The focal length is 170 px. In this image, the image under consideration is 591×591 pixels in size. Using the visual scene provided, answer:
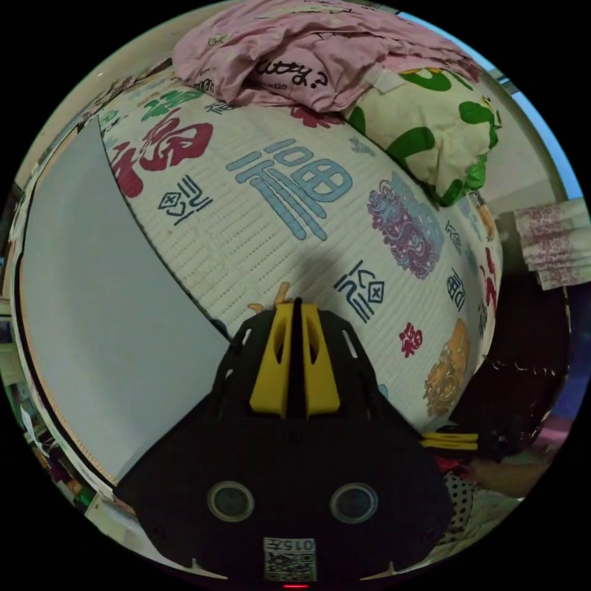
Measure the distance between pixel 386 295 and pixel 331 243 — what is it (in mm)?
95

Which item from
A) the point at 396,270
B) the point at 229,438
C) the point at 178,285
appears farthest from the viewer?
the point at 396,270

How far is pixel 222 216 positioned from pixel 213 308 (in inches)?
3.86

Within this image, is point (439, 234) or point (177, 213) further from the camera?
point (439, 234)

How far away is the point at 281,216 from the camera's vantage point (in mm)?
177

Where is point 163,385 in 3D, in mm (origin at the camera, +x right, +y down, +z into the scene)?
(-140, 88, 133)

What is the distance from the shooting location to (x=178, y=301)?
144 millimetres

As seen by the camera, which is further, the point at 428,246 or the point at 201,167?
the point at 428,246

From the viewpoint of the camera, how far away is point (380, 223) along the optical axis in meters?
0.21

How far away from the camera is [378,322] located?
7.77 inches

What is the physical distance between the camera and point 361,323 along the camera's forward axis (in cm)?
19.1

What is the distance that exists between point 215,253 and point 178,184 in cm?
11.1

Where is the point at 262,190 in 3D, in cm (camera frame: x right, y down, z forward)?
(-4.2, -12.7, 17.4)

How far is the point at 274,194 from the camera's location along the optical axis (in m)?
0.18

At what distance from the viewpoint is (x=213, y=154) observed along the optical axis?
16.1 centimetres

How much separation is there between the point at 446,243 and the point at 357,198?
21.5 cm

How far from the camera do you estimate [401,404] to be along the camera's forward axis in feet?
0.68

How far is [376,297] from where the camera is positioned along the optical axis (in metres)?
0.20

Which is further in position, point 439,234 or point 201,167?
point 439,234

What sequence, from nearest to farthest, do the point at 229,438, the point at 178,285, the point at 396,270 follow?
the point at 229,438, the point at 178,285, the point at 396,270

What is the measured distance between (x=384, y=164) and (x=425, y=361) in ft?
1.13

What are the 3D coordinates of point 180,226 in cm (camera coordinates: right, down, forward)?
(-12.7, -8.0, 15.0)

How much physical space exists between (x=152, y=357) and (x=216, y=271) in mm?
113
